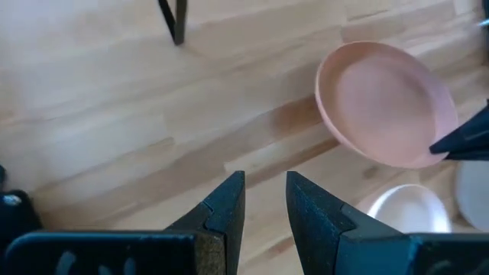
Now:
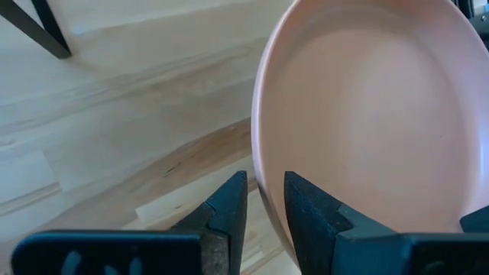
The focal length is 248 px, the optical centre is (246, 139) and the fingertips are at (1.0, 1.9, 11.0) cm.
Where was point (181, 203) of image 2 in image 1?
[257, 163]
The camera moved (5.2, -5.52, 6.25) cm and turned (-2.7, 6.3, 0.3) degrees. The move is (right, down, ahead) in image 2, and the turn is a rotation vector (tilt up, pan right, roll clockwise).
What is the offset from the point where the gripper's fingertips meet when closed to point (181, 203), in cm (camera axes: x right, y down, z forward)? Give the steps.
Match in image 1: (257, 163)
Lens distortion: small
Without the rotation = (257, 163) rotated by (2.7, -6.3, -0.3) degrees = (230, 151)
Disparity in y = 151 - 203 = -52 px
Pixels from centre = 151 - 139 = 12 px
Depth = (focal length * move down - pixels from centre * move ahead) / disparity = (248 * (-5.52) - 12 * 6.25) / (-52) = (-1368.96 - 75) / (-52) = -1443.96 / (-52) = 27.8 cm
Right of the camera = (x - centre x) * depth / focal length = (181 - 246) * 27.8 / 248 = -7.3 cm
Down from the camera = (y - centre y) * depth / focal length = (203 - 139) * 27.8 / 248 = 7.2 cm
Offset = (right, down, depth) - fingertips = (-7.3, 7.2, 27.8) - (1.0, 1.9, 11.0) = (-8.3, 5.3, 16.8) cm
Is that point where the fingertips would close? no
